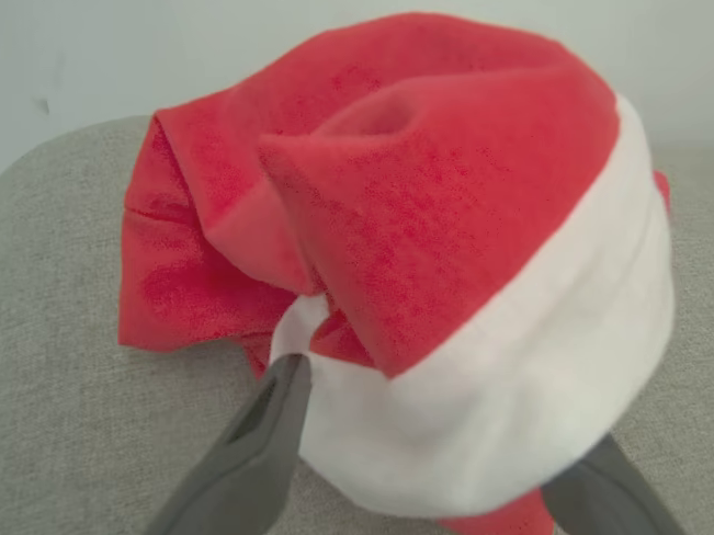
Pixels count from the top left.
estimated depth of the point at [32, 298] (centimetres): 18
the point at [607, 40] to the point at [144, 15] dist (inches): 14
